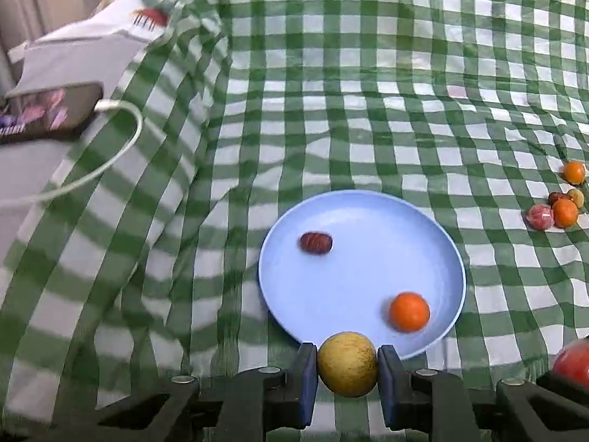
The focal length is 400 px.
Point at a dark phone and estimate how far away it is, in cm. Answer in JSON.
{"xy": [60, 113], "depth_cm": 26.5}
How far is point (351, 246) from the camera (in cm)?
41.0
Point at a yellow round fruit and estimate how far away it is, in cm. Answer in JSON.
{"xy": [348, 354], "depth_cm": 13.2}
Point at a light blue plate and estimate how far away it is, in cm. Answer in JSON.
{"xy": [386, 248], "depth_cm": 41.2}
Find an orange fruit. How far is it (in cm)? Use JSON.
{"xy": [410, 311], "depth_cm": 34.7}
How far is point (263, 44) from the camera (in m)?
0.574
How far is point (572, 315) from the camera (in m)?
0.378
